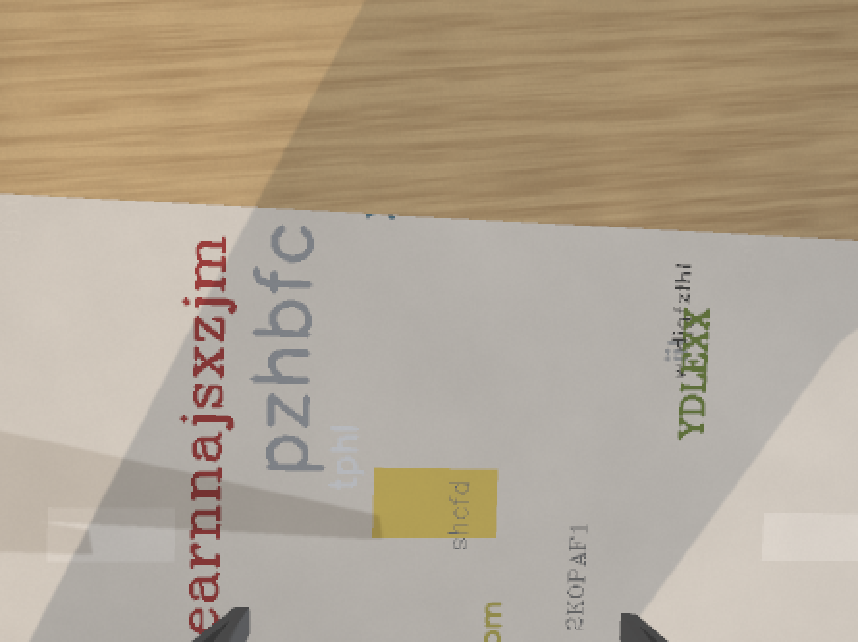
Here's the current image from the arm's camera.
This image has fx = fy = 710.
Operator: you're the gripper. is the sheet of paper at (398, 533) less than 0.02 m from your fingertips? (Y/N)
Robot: N.
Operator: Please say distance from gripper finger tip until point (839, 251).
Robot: Roughly 157 mm.
